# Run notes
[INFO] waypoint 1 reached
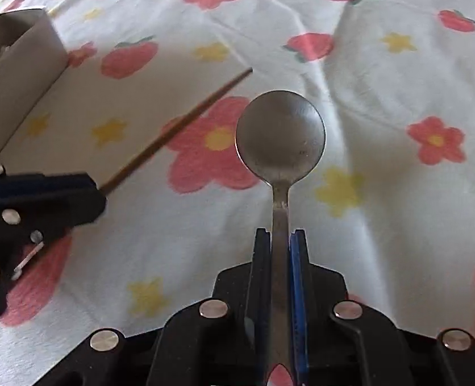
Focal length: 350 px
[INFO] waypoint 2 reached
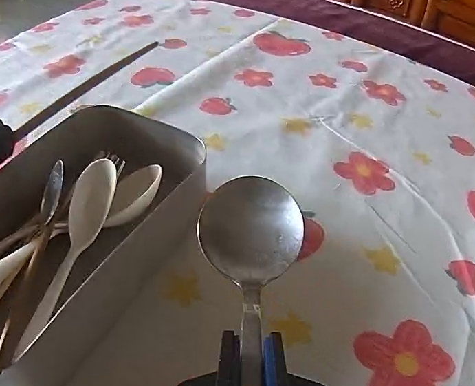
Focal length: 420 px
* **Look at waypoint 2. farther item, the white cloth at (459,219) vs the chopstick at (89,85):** The chopstick
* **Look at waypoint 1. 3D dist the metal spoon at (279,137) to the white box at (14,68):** 8.4 inches
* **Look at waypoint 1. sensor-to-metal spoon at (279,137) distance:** 6.0 inches
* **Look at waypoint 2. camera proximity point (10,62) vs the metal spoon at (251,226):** The metal spoon at (251,226)
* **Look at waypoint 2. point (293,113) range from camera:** 16.9 inches
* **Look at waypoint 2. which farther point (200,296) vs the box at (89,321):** Point (200,296)
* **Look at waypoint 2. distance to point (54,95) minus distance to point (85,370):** 8.6 inches
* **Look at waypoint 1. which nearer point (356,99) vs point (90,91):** Point (356,99)
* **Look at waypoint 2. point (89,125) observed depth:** 12.7 inches
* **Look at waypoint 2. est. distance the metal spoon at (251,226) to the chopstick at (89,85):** 14.6 inches
